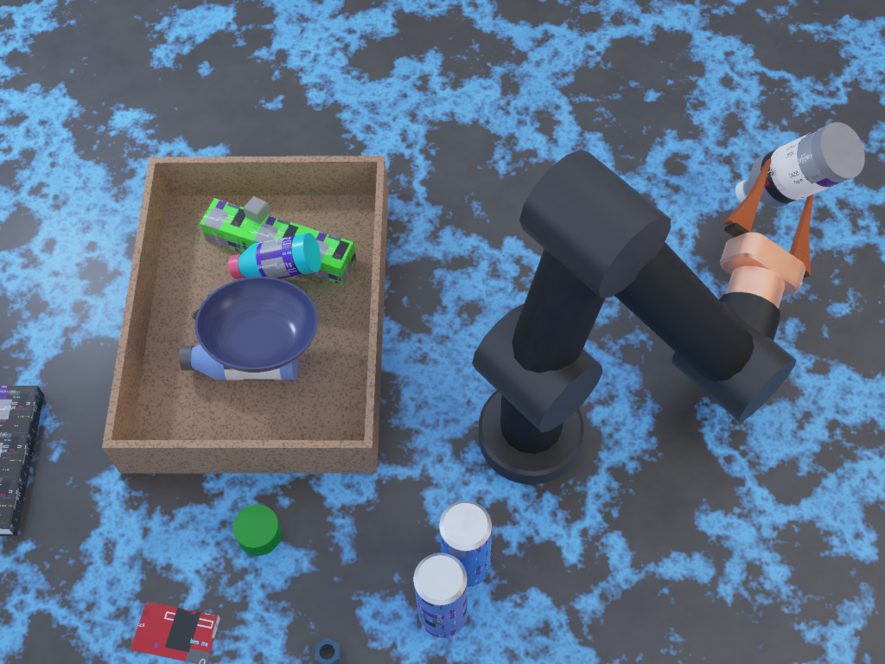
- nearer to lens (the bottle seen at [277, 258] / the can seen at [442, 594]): The can.
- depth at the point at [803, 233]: 140 centimetres.
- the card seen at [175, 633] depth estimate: 128 centimetres.
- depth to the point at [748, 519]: 132 centimetres.
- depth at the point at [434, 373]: 142 centimetres.
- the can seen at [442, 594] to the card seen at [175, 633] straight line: 32 centimetres.
